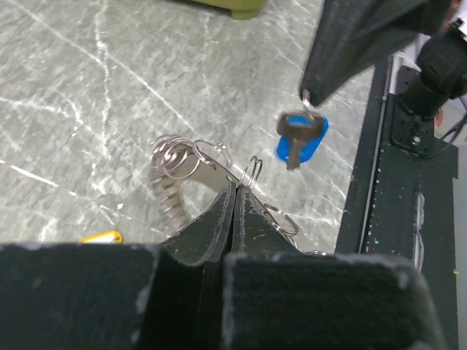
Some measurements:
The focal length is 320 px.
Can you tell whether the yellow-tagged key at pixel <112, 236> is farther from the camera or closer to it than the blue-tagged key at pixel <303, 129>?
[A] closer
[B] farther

B

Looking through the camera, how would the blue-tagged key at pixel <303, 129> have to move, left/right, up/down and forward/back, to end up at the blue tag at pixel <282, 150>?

Left 0.9 cm / down 1.1 cm / forward 1.3 cm.

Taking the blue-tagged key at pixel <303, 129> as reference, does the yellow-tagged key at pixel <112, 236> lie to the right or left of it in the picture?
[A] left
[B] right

A

